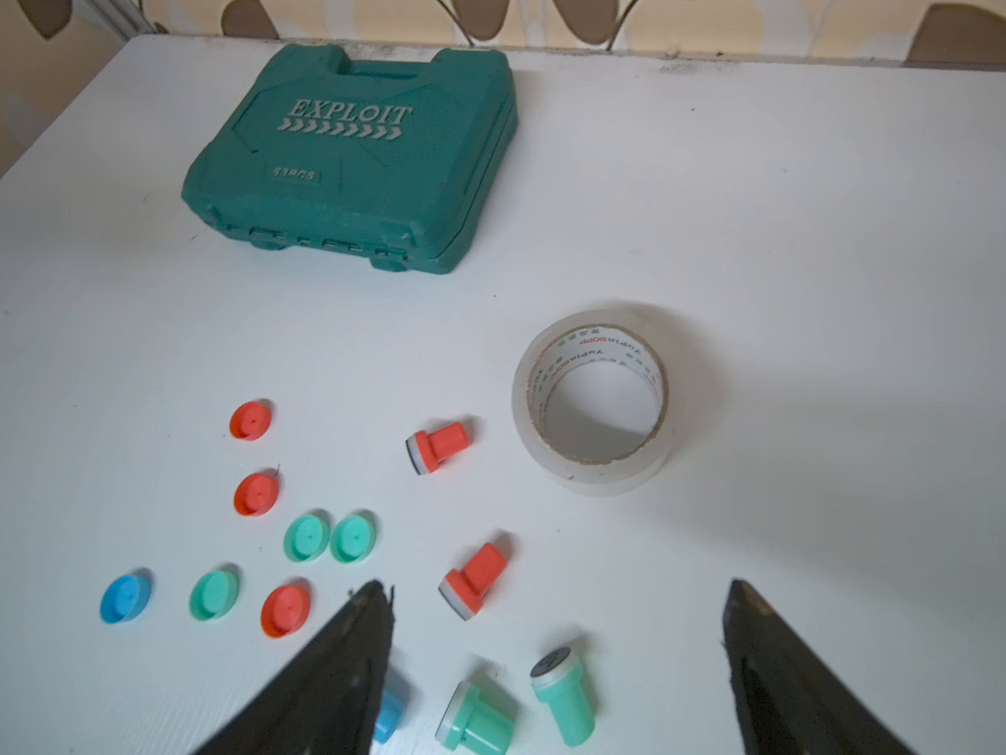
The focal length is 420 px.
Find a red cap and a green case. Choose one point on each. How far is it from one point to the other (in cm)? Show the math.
Red cap: at (252, 418), depth ~ 31.6 cm
Green case: at (353, 158), depth ~ 33.3 cm
Difference in the image plane ~ 20.1 cm
Depth difference = 33.3 - 31.6 = 1.7 cm
Total distance = sqrt(difference in the image plane**2 + depth difference**2) = sqrt(20.1**2 + 1.7**2) = 20.2 cm
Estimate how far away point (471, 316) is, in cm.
32.5
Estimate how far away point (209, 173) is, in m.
0.350
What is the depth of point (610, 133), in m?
0.379
